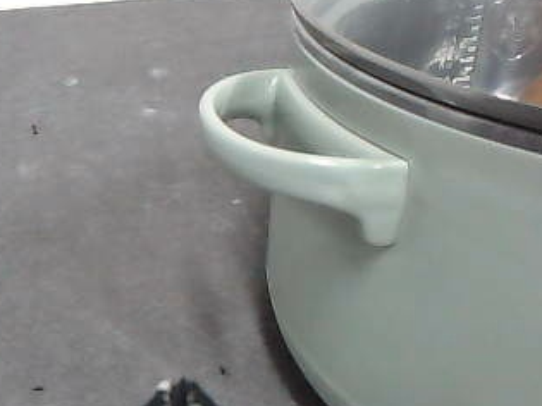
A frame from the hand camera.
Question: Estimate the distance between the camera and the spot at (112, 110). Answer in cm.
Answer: approx. 53.1 cm

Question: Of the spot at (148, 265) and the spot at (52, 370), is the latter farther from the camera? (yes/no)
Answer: no

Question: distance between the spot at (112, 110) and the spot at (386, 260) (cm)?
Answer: approx. 35.3 cm

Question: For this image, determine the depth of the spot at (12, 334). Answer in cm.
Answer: approx. 32.5 cm

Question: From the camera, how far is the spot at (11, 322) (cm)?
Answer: approx. 33.2 cm

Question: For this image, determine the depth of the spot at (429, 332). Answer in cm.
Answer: approx. 21.4 cm

